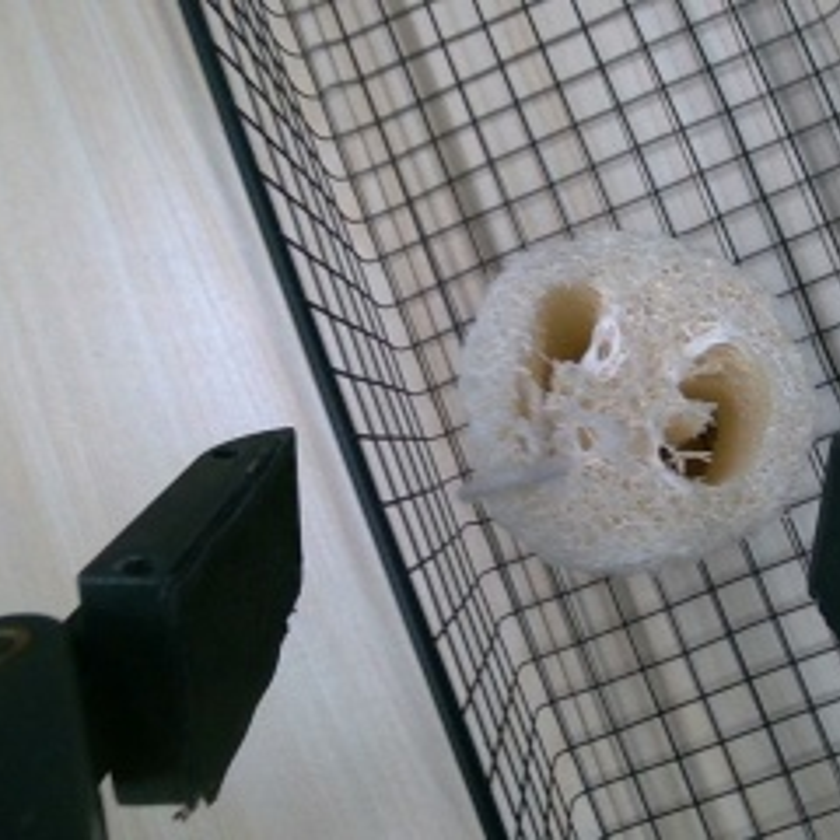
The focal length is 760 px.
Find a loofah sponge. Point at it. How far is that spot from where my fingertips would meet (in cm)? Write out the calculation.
Where the fingertips would meet: at (541, 463), depth ≈ 11.2 cm
Loofah sponge: at (635, 376), depth ≈ 12.9 cm
Ahead = object depth − fingertip depth = 12.9 − 11.2 = 1.7 cm
Right of the fingertips ≈ 1.7 cm
Down from the fingertips ≈ -1.4 cm
Total distance = √(ahead² + right² + down²) = √(1.7² + 1.7² + (-1.4)²) = 2.8 cm
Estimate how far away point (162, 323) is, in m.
0.223
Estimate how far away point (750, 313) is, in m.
0.130
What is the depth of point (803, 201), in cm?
20.3
